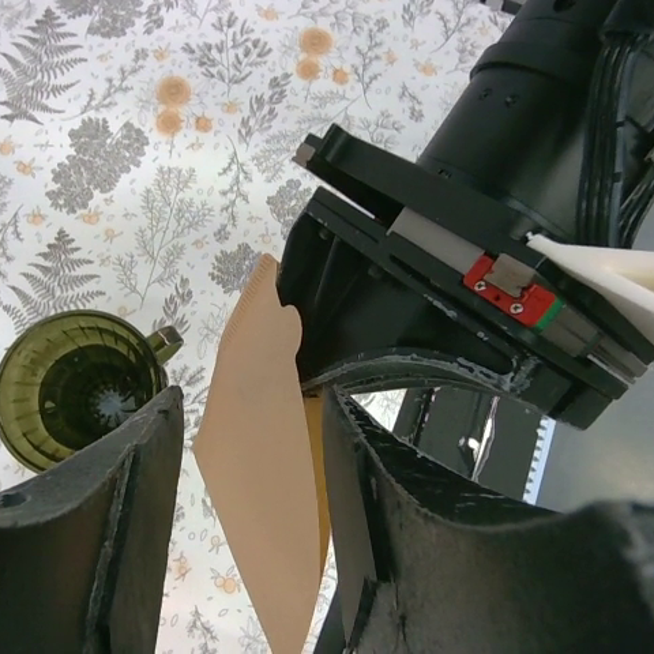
**Question:** Would the gripper still be short of the dripper after advancing 3 in in the direction it points?
**Answer:** Yes.

**Question:** The gripper must shift which way to line up with the dripper, left or right?
**Answer:** left

**Question:** my fingertips and the coffee filter, less than 3.2 in apart?
**Answer:** Yes.

